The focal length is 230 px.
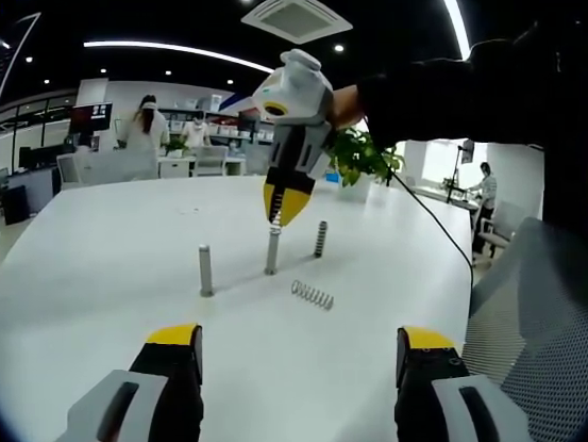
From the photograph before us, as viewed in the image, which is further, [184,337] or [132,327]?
[132,327]

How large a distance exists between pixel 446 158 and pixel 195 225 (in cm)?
509.1

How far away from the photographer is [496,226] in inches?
89.19

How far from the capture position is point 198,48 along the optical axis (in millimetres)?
2485

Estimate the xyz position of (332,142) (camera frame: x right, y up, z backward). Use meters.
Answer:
(0.044, 0.092, -0.247)

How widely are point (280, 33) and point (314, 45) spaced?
4.131ft

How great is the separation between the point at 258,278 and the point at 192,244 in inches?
5.67

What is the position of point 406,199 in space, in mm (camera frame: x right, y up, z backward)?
(701, 136, -1272)

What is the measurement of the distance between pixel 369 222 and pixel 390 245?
182mm

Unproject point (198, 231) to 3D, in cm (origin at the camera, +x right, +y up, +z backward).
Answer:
(-18.4, -2.0, -40.5)

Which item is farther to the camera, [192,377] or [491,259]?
[491,259]

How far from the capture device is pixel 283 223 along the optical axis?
26.8 centimetres

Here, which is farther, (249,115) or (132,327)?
(249,115)

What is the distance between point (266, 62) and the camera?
355.8 cm

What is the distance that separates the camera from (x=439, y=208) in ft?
3.81

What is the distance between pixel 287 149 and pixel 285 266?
163 millimetres

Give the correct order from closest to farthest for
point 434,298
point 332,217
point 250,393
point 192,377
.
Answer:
point 192,377
point 250,393
point 434,298
point 332,217

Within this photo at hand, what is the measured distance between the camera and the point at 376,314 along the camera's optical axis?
229 mm

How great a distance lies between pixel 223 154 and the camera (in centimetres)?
290.6

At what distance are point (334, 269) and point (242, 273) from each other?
135mm

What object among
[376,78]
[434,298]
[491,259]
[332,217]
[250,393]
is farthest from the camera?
[491,259]

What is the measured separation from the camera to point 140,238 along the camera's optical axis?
0.34 m

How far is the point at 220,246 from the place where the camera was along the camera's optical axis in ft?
1.17
